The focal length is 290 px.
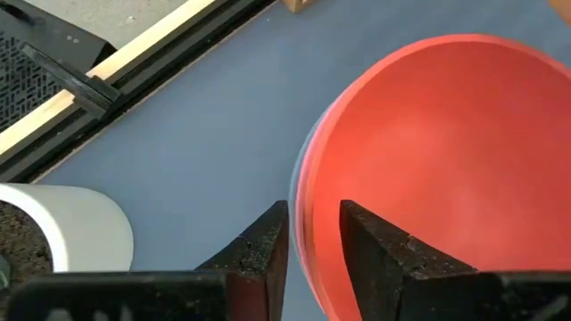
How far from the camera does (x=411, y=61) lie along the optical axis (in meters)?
0.135

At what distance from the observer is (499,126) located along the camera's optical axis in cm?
16.3

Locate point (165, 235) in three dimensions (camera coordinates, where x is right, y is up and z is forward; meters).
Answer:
(-0.096, -0.057, 0.226)

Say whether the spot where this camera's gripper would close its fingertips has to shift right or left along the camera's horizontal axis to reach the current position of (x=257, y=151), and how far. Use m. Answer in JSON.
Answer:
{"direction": "left", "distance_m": 0.035}

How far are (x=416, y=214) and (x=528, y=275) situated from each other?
14.4 centimetres

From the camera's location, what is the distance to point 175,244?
22.5 cm

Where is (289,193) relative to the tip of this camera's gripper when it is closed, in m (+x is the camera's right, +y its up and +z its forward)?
(-0.009, -0.005, 0.125)

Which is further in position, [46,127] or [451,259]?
[46,127]

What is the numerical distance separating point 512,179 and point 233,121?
0.196 m

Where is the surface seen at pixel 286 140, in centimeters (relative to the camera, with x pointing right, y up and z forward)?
(-0.1, 1.9, 24.0)

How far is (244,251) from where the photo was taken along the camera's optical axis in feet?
0.219

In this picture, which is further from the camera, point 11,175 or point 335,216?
point 11,175

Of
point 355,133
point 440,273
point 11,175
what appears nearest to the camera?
point 440,273

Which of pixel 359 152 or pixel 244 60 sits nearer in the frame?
pixel 359 152

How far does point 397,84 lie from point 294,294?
173 millimetres

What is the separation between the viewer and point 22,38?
51.0 cm

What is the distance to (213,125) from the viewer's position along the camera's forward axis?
0.781ft

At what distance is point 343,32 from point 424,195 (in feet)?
0.533

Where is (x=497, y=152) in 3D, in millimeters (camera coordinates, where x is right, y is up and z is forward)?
(123, 6, 168)

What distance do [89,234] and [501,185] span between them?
249mm

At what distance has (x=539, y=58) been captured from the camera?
0.132 meters

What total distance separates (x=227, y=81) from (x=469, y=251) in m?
0.211

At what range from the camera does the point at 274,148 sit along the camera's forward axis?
0.239 meters

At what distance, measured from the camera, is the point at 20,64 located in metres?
0.506

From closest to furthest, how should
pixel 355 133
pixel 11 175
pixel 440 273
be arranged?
pixel 440 273
pixel 355 133
pixel 11 175

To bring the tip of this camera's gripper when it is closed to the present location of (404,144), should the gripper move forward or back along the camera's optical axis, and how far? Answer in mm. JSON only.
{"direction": "forward", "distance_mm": 60}

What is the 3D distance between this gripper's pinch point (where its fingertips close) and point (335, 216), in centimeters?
4.9
